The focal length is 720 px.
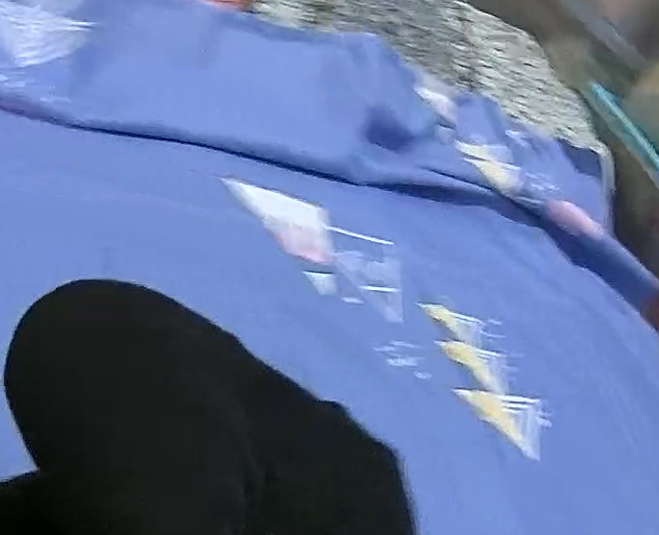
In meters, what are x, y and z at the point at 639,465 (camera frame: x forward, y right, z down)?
(0.576, 0.279, 0.158)

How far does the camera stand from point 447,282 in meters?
0.582

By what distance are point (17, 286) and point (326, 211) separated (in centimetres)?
27.2

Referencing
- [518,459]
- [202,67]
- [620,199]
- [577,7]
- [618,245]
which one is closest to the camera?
[518,459]

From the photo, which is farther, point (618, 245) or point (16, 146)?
point (618, 245)

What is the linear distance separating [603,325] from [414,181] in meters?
0.263

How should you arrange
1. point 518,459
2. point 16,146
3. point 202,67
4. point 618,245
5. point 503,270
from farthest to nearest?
1. point 618,245
2. point 503,270
3. point 202,67
4. point 518,459
5. point 16,146

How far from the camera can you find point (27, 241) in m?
0.356

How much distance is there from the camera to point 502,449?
1.511 ft

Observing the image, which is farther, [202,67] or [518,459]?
[202,67]

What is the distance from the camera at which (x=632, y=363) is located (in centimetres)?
71.9

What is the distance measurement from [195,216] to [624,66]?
819 mm

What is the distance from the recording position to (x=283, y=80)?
58.0 centimetres

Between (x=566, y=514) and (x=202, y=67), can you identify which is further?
(x=202, y=67)

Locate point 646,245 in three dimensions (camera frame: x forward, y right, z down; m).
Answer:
(0.900, 0.426, -0.047)

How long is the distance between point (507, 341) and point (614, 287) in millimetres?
328

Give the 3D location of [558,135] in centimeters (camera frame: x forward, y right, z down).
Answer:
(89.7, 29.9, -17.9)

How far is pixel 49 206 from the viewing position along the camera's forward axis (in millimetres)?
385

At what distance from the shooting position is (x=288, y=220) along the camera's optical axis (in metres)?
0.510

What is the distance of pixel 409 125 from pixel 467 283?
172 mm

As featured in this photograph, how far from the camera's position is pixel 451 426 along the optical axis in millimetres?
444

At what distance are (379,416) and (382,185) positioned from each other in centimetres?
28.0

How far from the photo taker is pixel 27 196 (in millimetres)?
379
